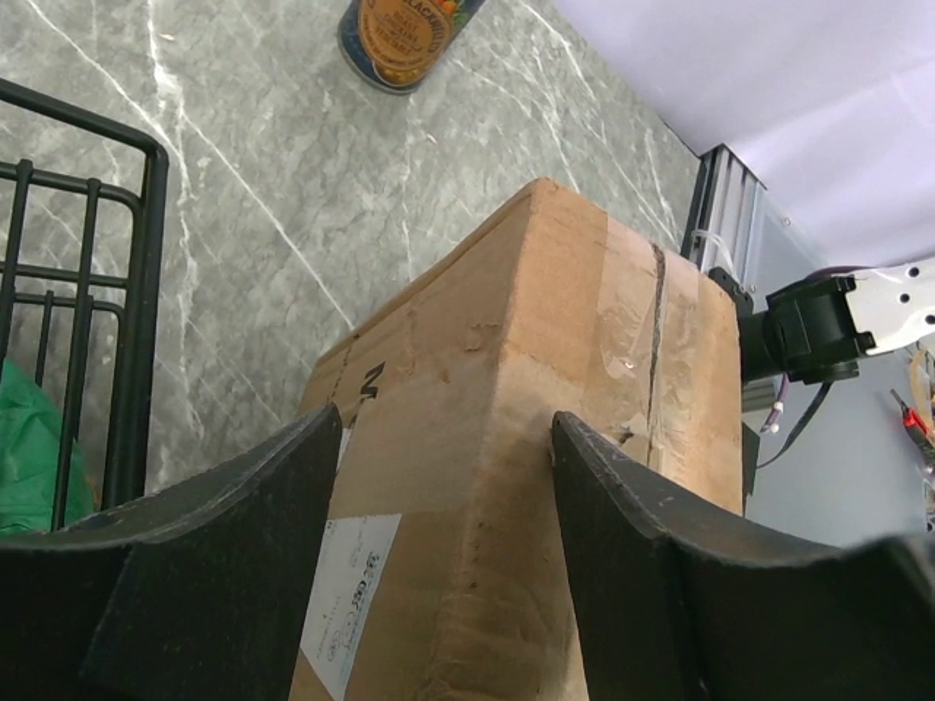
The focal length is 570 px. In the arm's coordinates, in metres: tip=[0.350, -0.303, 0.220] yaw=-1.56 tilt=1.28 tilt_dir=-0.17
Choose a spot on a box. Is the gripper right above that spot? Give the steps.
Box: pixel (557, 310)
Spot straight below the gripper: (261, 492)
Offset right in the picture ≈ 0.028 m
Offset up in the picture ≈ 0.034 m
Picture right, in the arm's axes = (cos(yaw), sin(yaw)) = (cos(-1.56), sin(-1.56)) = (0.011, -1.000)
Picture up, in the arm's axes = (-sin(yaw), cos(yaw)) = (1.000, 0.011)
Move = offset right * picture right + offset up * picture up = 0.028 * (0.011, -1.000) + 0.034 * (1.000, 0.011) = (0.034, -0.028) m
Target = tip + move = (0.350, -0.303) + (0.034, -0.028) = (0.384, -0.331) m
Distance to move = sqrt(0.034^2 + (-0.028)^2) = 0.044 m
Lined up (within 0.02 m)? 0.044 >= 0.02, so no
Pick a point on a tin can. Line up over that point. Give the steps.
Tin can: pixel (390, 40)
Spot straight below the gripper: (261, 492)
Offset right in the picture ≈ 0.032 m
Offset up in the picture ≈ 0.299 m
Picture right, in the arm's axes = (cos(yaw), sin(yaw)) = (cos(-1.56), sin(-1.56)) = (0.011, -1.000)
Picture up, in the arm's axes = (-sin(yaw), cos(yaw)) = (1.000, 0.011)
Move = offset right * picture right + offset up * picture up = 0.032 * (0.011, -1.000) + 0.299 * (1.000, 0.011) = (0.299, -0.029) m
Target = tip + move = (0.350, -0.303) + (0.299, -0.029) = (0.649, -0.332) m
Distance to move = sqrt(0.299^2 + (-0.029)^2) = 0.300 m
Lined up already (within 0.02 m)? 0.300 >= 0.02, so no
